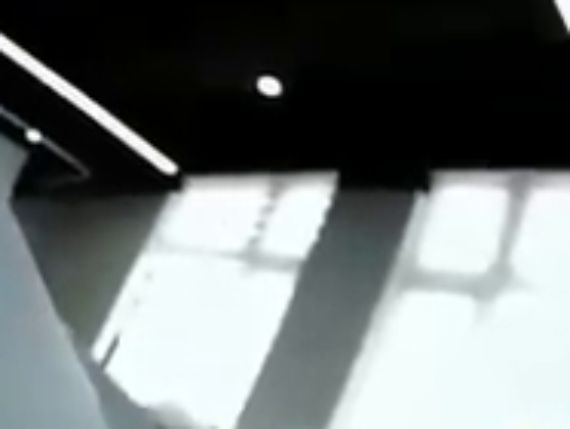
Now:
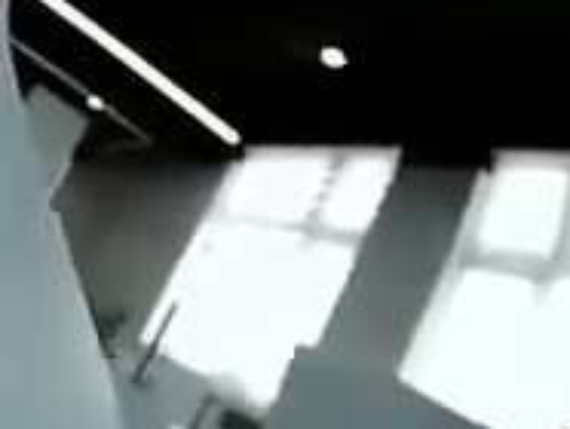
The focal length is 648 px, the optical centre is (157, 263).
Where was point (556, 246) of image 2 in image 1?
[495, 262]
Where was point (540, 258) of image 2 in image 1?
[480, 275]
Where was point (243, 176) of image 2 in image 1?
[182, 206]
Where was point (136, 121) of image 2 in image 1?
[75, 153]
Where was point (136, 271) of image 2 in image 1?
[78, 304]
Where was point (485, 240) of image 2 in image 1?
[425, 260]
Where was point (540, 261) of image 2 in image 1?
[480, 278]
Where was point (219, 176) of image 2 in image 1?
[158, 207]
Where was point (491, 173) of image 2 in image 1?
[429, 193]
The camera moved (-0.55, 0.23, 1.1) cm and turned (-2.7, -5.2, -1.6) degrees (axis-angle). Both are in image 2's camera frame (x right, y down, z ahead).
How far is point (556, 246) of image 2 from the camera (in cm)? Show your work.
Same point in image 1: (495, 262)
Lens distortion: too large to triangulate
Depth by eye ≈ 265.0 cm
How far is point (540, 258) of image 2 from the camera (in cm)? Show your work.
Same point in image 1: (480, 275)
Lens distortion: too large to triangulate
Depth by eye ≈ 269.5 cm
